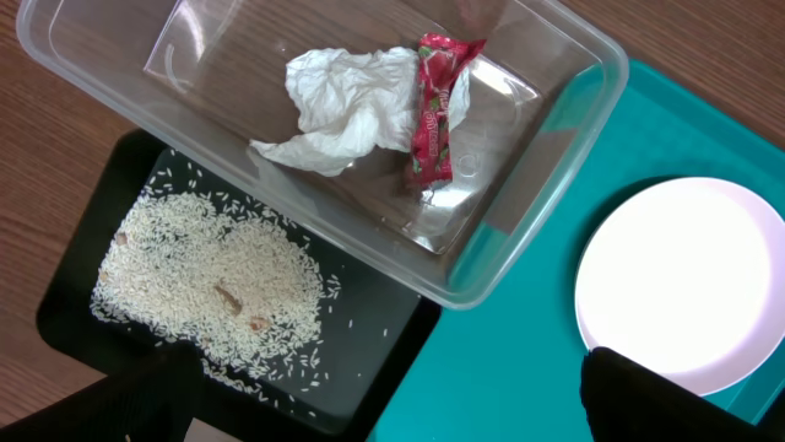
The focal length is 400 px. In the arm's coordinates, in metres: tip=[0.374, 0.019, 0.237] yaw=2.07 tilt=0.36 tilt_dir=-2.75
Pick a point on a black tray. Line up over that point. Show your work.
Black tray: pixel (377, 302)
Going straight down, the gripper lands at: (383, 250)
Gap right in the image ≈ -0.004 m
Gap up in the image ≈ -0.059 m
Image right, in the arm's axes = (cos(yaw), sin(yaw)) = (cos(2.07), sin(2.07)) = (-0.479, 0.878)
Image up, in the arm's axes = (-sin(yaw), cos(yaw)) = (-0.878, -0.479)
Move = gap right · image right + gap up · image up = -0.004 · (-0.479, 0.878) + (-0.059) · (-0.878, -0.479) = (0.054, 0.025) m
New position = tip + move = (0.374, 0.019) + (0.054, 0.025) = (0.428, 0.044) m
Length of the move = √(0.054² + 0.025²) = 0.060 m
Lined up before moving (within 0.02 m)? 0.060 ≥ 0.02, so no
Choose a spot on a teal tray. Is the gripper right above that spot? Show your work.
Teal tray: pixel (488, 387)
Going straight down, the gripper lands at: (383, 250)
Gap right in the image ≈ 0.096 m
Gap up in the image ≈ -0.138 m
Image right, in the arm's axes = (cos(yaw), sin(yaw)) = (cos(2.07), sin(2.07)) = (-0.479, 0.878)
Image up, in the arm's axes = (-sin(yaw), cos(yaw)) = (-0.878, -0.479)
Move = gap right · image right + gap up · image up = 0.096 · (-0.479, 0.878) + (-0.138) · (-0.878, -0.479) = (0.075, 0.150) m
New position = tip + move = (0.374, 0.019) + (0.075, 0.150) = (0.449, 0.169) m
Length of the move = √(0.075² + 0.150²) = 0.168 m
Lined up (within 0.02 m)? 0.168 ≥ 0.02, so no
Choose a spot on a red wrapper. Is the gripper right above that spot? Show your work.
Red wrapper: pixel (448, 54)
Going straight down, the gripper lands at: (383, 250)
Gap right in the image ≈ 0.048 m
Gap up in the image ≈ 0.139 m
Image right, in the arm's axes = (cos(yaw), sin(yaw)) = (cos(2.07), sin(2.07)) = (-0.479, 0.878)
Image up, in the arm's axes = (-sin(yaw), cos(yaw)) = (-0.878, -0.479)
Move = gap right · image right + gap up · image up = 0.048 · (-0.479, 0.878) + 0.139 · (-0.878, -0.479) = (-0.145, -0.024) m
New position = tip + move = (0.374, 0.019) + (-0.145, -0.024) = (0.229, -0.005) m
Length of the move = √((-0.145)² + (-0.024)²) = 0.147 m
Lined up (within 0.02 m)? 0.147 ≥ 0.02, so no
